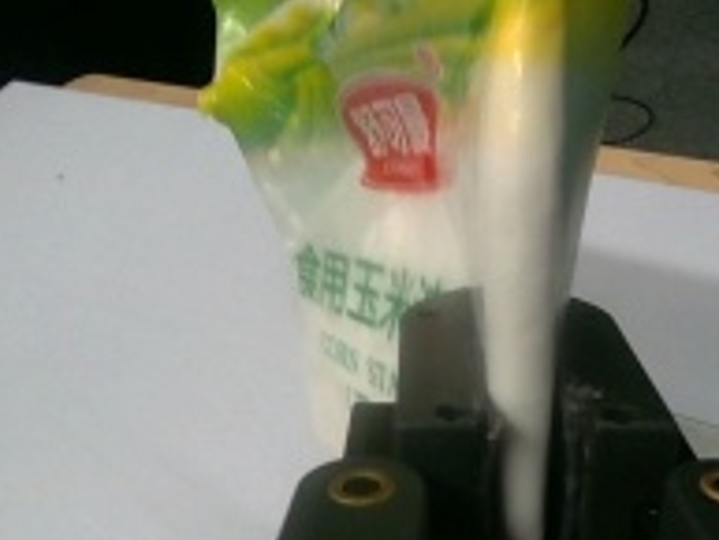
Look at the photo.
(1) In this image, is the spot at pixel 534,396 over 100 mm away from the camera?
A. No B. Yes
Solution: A.
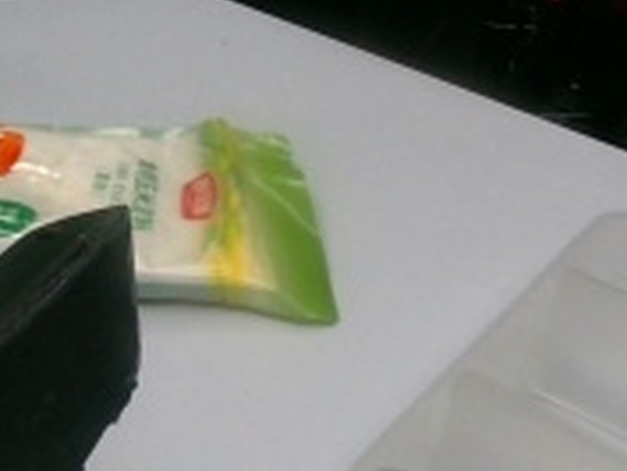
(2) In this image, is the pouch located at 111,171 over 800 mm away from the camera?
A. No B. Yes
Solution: A.
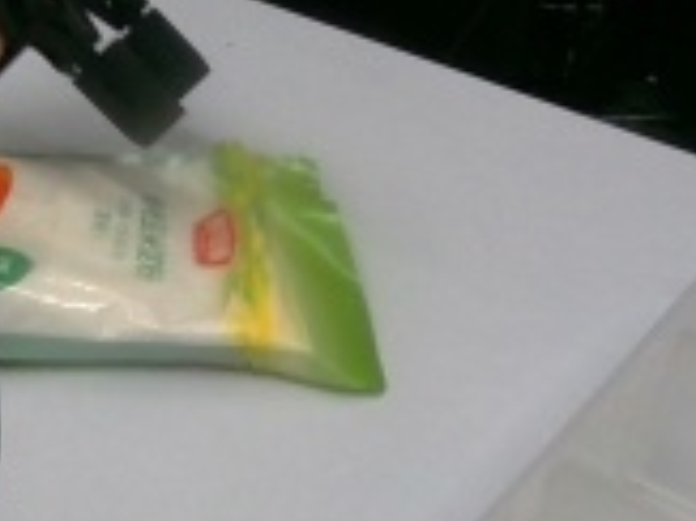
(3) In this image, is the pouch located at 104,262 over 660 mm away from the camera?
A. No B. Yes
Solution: A.
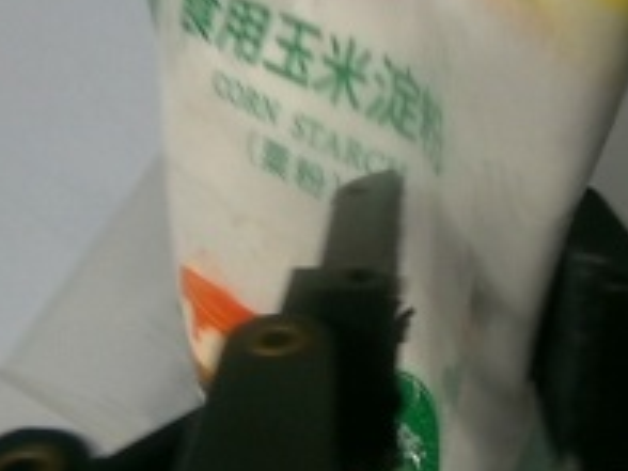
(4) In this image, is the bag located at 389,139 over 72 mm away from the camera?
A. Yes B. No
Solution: A.
